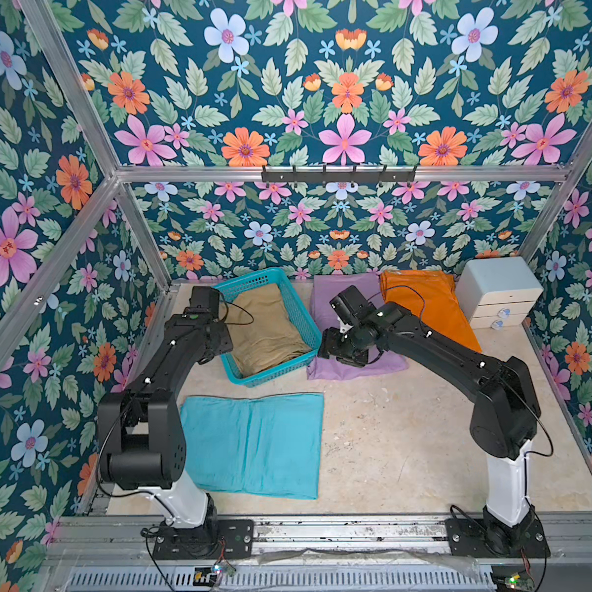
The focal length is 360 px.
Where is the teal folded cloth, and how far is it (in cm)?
(270, 445), 86.2 cm
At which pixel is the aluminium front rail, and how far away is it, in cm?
(98, 552), 73.9 cm
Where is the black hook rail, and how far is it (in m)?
(324, 176), 0.940 m
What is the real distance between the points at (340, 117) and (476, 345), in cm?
71.5
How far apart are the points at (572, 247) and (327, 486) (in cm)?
89.2
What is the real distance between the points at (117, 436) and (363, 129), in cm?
82.3
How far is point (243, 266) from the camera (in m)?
1.216
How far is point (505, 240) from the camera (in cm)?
114.3
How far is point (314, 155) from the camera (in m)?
0.928
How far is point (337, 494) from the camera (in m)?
0.813
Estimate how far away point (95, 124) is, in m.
0.854
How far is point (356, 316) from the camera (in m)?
0.698
